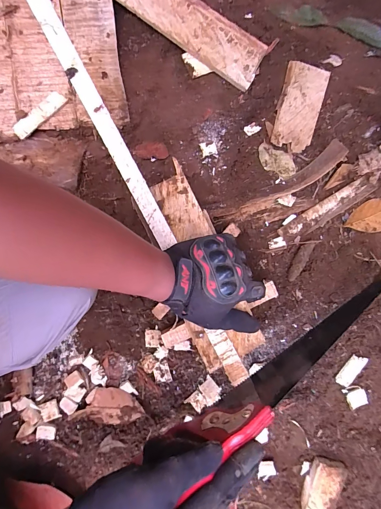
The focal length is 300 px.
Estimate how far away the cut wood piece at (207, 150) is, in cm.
52.4
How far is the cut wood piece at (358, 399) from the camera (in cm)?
49.3
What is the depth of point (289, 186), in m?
0.498
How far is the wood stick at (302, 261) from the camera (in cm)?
50.0
